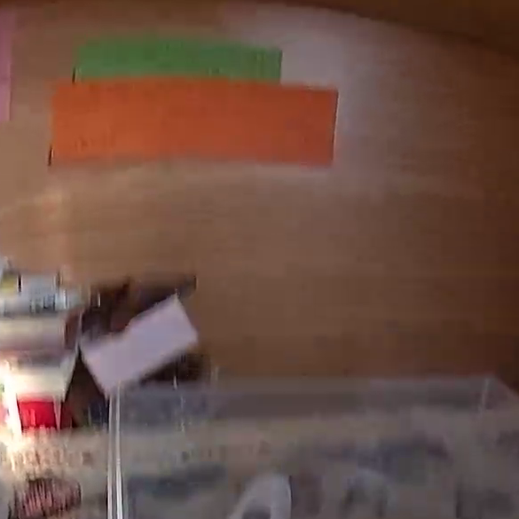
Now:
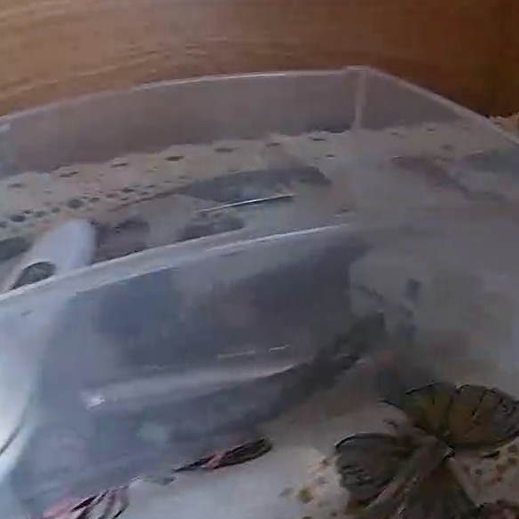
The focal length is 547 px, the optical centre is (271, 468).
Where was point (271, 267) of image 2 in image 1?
out of view
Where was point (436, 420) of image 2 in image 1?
out of view
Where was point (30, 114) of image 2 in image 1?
[259, 388]
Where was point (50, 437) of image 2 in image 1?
out of view
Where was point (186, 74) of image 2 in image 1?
[349, 342]
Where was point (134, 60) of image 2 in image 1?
[312, 325]
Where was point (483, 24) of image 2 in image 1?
out of view
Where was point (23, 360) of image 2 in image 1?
out of view
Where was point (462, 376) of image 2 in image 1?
out of view
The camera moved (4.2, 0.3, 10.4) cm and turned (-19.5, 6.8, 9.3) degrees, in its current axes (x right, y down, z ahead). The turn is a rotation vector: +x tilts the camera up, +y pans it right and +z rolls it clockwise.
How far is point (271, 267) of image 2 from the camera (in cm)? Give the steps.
Match in image 1: out of view, so can't triangulate
Estimated depth: about 11.3 cm
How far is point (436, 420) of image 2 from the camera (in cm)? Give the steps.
Match in image 1: out of view, so can't triangulate
Estimated depth: about 17.1 cm
